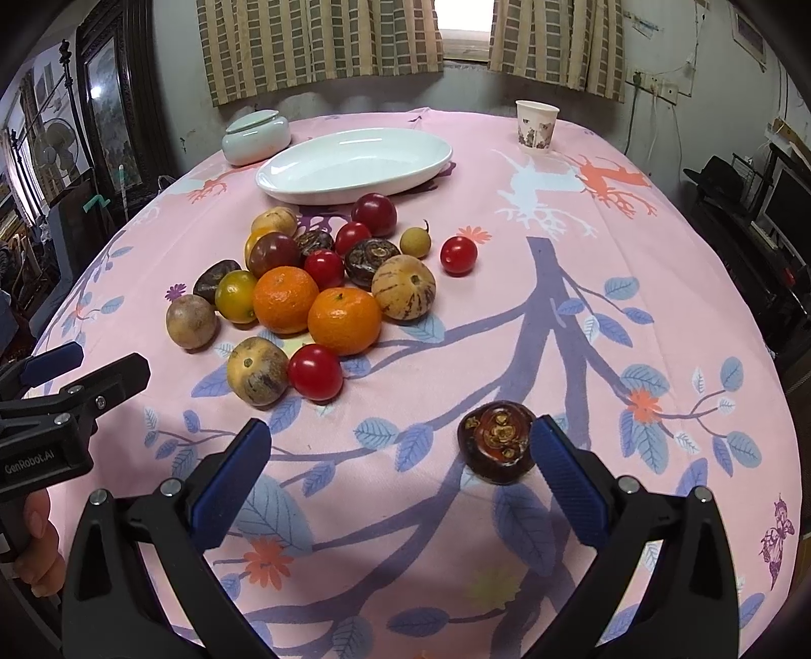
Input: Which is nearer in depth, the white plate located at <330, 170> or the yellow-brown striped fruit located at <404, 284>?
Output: It looks like the yellow-brown striped fruit is nearer.
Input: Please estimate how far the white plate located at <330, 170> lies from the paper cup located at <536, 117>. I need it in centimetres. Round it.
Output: Straight line: 33 centimetres.
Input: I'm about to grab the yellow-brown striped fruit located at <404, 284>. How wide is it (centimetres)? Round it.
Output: The yellow-brown striped fruit located at <404, 284>: about 4 centimetres.
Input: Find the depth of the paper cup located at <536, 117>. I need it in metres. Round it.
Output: Roughly 0.37 metres.
